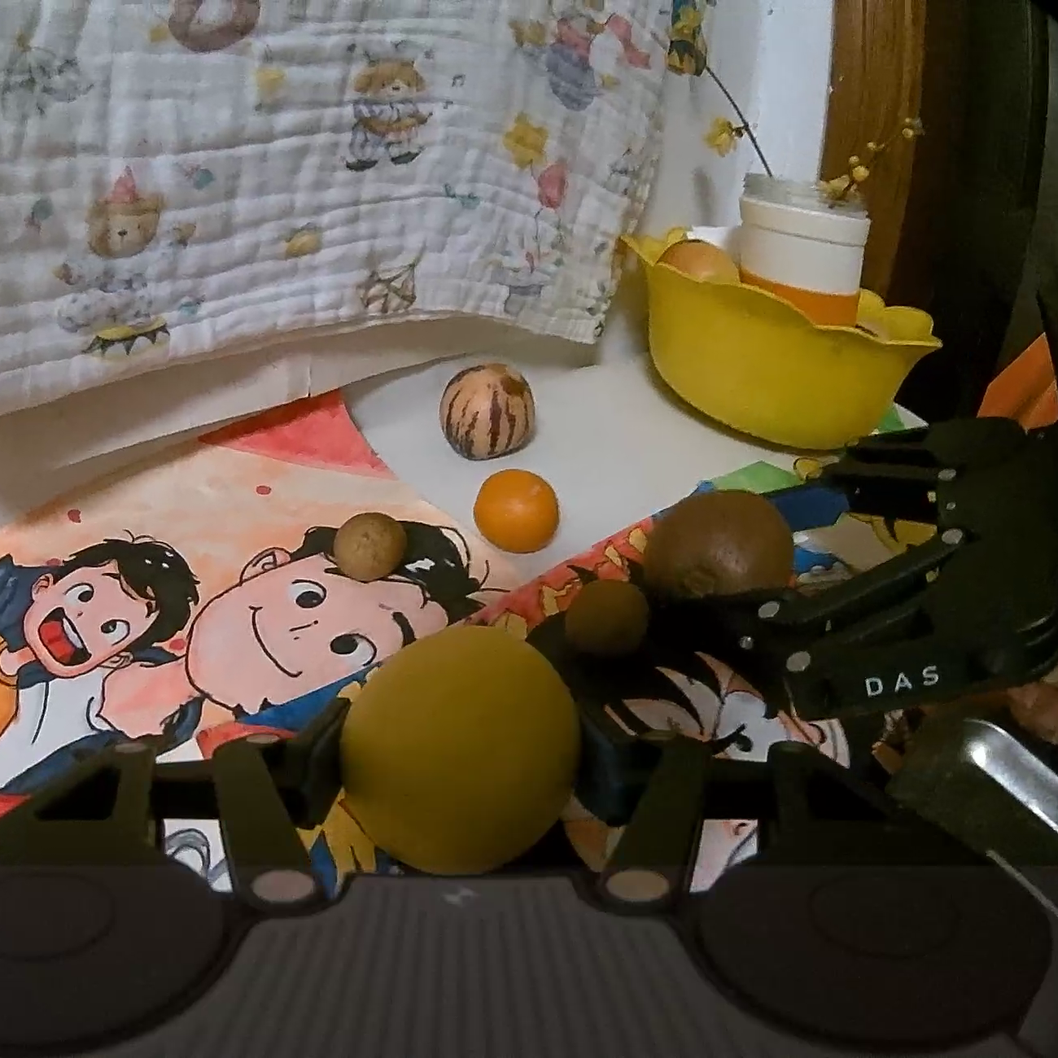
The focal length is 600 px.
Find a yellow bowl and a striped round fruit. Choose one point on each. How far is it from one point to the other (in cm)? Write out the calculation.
Yellow bowl: at (737, 351), depth ≈ 29.1 cm
Striped round fruit: at (488, 409), depth ≈ 28.7 cm
Difference across the image ≈ 14.4 cm
Depth difference = 29.1 - 28.7 = 0.4 cm
Straight-line distance = sqrt(difference across the image^2 + depth difference^2) = sqrt(14.4^2 + 0.4^2) = 14.4 cm
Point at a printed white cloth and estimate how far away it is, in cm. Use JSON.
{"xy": [50, 200], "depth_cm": 14.5}
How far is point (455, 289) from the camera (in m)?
0.281
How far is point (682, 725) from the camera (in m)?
0.184
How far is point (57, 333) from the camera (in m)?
0.171
